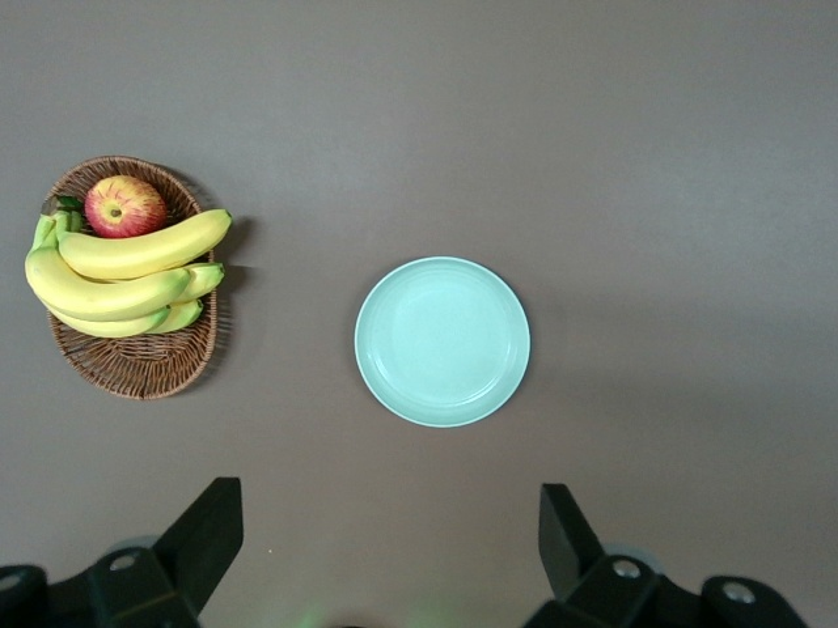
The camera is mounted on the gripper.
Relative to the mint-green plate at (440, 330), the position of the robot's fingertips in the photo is lower.
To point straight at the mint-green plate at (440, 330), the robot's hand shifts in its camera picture up.
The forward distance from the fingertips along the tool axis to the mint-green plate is 43.3 cm.
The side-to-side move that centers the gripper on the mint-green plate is 3.0 cm to the right.
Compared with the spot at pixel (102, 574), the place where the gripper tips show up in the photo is higher.
